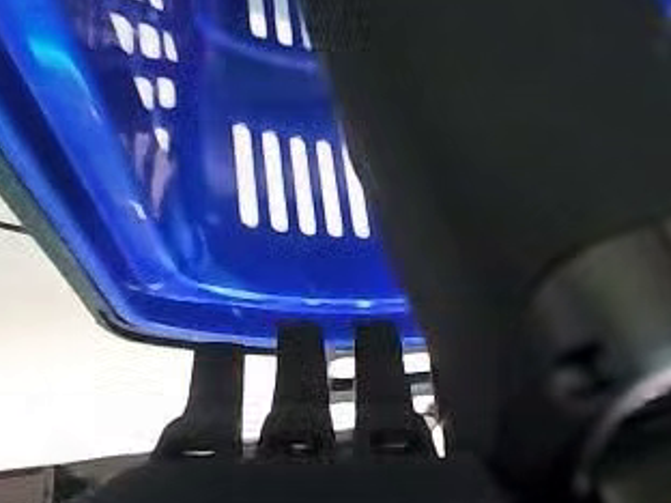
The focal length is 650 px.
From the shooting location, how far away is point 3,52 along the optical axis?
0.162 meters

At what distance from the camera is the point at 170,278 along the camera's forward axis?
27.0 cm

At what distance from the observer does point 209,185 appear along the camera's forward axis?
0.291 metres

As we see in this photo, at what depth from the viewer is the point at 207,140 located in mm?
295

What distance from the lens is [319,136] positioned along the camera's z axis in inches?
13.02

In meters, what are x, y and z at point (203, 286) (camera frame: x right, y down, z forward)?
(-0.056, 0.015, 0.279)

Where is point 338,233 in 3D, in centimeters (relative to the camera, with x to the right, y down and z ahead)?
(0.2, -0.9, 31.8)

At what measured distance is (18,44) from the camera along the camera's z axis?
16.3 centimetres

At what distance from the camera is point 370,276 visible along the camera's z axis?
1.032 ft

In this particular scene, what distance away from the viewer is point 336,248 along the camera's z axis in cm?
31.4

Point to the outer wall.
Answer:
[175, 97]

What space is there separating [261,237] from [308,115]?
0.072m
